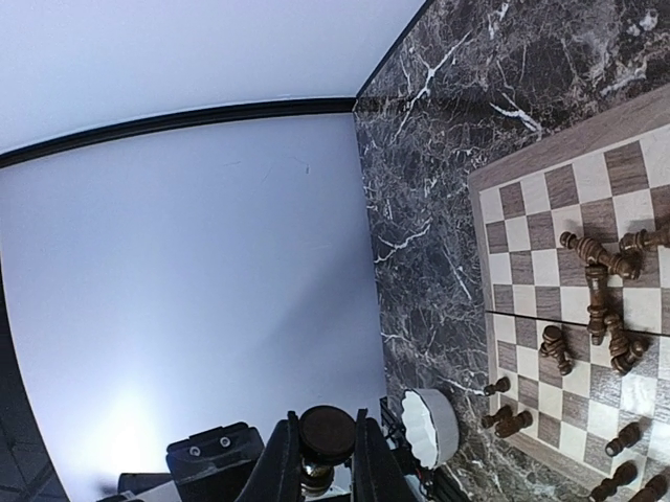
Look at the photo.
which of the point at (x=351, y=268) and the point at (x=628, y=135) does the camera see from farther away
The point at (x=351, y=268).
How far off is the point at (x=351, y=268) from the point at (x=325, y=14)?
53.4 centimeters.
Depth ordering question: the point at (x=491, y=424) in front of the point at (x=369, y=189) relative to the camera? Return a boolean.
True
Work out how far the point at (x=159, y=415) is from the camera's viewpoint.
73.0 centimeters.
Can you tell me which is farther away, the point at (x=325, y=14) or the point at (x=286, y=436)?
The point at (x=325, y=14).
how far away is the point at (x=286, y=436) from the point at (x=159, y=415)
82.8 centimeters.
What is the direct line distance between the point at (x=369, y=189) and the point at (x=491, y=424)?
53.4 centimeters.
